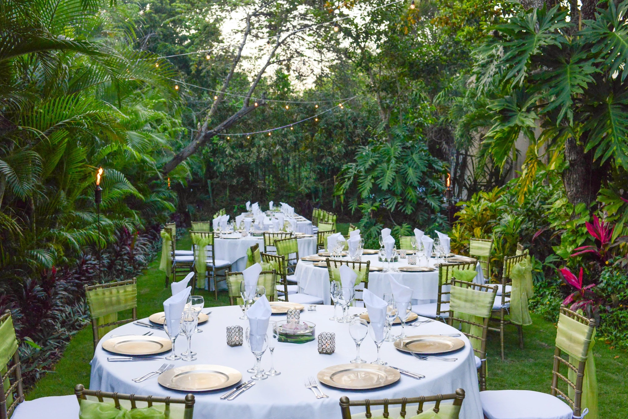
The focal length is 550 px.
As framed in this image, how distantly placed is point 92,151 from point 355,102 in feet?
36.4

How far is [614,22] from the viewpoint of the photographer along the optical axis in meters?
5.45

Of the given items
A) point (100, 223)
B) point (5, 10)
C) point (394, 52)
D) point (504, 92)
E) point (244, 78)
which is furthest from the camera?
point (244, 78)

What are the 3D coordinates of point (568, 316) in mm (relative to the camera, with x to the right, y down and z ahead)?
(1373, 578, 2950)

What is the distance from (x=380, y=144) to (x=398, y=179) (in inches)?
55.2

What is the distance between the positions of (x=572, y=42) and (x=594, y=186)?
1848 mm

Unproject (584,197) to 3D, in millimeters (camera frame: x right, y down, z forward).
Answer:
(3266, -143, 6609)

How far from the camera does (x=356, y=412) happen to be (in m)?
2.20

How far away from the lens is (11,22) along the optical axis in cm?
449

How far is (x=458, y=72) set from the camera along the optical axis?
1391 centimetres

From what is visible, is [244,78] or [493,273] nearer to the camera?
[493,273]

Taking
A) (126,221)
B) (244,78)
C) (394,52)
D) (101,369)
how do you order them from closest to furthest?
(101,369)
(126,221)
(394,52)
(244,78)

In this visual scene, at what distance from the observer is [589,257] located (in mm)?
6519

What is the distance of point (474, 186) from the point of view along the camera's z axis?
1237cm

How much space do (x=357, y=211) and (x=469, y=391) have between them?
54.2 feet

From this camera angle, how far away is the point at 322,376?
2358 mm

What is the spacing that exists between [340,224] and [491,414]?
1588 cm

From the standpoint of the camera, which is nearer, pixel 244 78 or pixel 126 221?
pixel 126 221

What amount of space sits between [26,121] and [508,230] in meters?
6.44

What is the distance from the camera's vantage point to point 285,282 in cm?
540

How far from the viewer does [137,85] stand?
778cm

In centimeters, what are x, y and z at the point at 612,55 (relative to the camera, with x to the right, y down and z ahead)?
(286, -148, 525)
